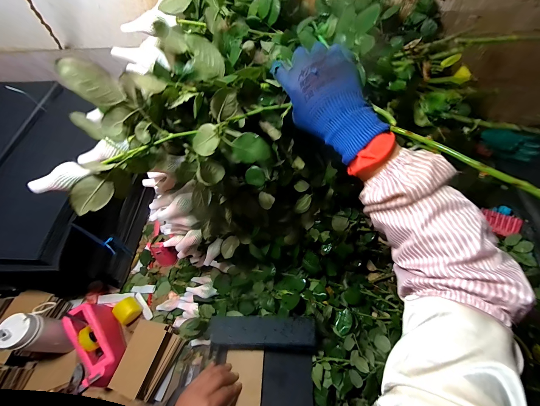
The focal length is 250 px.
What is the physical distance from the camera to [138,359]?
595mm

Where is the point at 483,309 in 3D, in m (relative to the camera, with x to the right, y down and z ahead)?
(0.207, 0.103, 0.241)

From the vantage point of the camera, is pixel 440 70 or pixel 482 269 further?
pixel 440 70

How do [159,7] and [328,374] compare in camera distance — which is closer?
[159,7]

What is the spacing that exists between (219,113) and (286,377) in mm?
588

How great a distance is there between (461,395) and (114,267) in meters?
0.80

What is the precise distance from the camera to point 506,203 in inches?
32.55

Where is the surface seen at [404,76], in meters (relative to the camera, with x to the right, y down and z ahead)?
(0.194, -0.182, 0.357)

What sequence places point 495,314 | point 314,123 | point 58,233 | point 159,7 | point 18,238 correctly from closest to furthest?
point 495,314 < point 314,123 < point 159,7 < point 58,233 < point 18,238

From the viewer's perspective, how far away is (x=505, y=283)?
0.24 m

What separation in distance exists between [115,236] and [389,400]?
0.75 m

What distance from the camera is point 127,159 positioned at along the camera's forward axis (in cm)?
31.7

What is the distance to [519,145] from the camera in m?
0.89

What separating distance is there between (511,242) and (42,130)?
1.42 meters

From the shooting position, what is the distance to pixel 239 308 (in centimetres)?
62.3

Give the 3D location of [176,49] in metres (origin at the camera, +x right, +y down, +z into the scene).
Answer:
(-0.129, -0.210, 0.340)

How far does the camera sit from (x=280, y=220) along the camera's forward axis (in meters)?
0.58

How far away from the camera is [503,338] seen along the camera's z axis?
22.1cm

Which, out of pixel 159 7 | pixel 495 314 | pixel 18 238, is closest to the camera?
pixel 495 314

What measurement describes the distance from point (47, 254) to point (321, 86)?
24.17 inches

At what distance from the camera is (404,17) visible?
0.63 metres

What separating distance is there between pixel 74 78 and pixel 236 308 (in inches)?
21.43

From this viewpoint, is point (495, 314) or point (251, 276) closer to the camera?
point (495, 314)
